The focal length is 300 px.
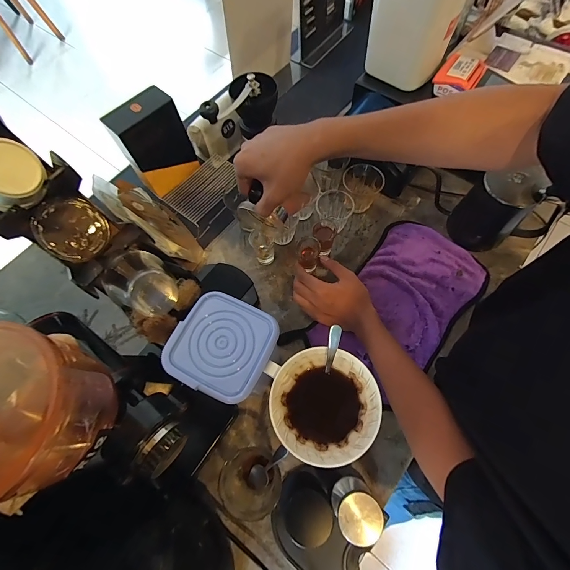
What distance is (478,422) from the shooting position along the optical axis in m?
0.28

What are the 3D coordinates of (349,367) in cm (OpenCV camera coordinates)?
(7.2, 9.2, 34.1)

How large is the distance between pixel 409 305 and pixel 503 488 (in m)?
0.33

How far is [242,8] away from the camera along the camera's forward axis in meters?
0.63

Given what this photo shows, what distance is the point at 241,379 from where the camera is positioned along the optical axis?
1.065ft

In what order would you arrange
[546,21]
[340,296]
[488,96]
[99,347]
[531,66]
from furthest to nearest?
[546,21]
[531,66]
[340,296]
[99,347]
[488,96]

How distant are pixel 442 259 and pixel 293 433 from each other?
0.42 m

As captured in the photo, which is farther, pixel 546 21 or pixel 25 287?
pixel 546 21

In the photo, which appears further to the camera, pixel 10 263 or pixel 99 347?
pixel 10 263

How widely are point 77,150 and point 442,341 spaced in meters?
2.32

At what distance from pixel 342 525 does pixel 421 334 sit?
0.30m

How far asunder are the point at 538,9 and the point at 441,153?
887 millimetres

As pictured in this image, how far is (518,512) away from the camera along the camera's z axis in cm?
20.3

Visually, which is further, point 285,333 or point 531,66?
point 531,66

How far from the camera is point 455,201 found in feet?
2.01

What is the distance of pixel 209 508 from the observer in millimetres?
416

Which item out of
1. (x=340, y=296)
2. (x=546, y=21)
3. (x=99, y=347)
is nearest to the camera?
(x=99, y=347)

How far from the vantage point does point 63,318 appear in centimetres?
35.8

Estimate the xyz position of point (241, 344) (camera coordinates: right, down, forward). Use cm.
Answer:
(-4.9, 6.6, 33.9)

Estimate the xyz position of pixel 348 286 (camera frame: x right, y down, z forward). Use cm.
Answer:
(10.3, 0.2, 49.5)

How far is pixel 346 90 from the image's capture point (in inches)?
32.96

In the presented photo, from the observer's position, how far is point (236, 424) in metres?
0.48

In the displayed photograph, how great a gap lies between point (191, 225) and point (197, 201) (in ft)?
0.17
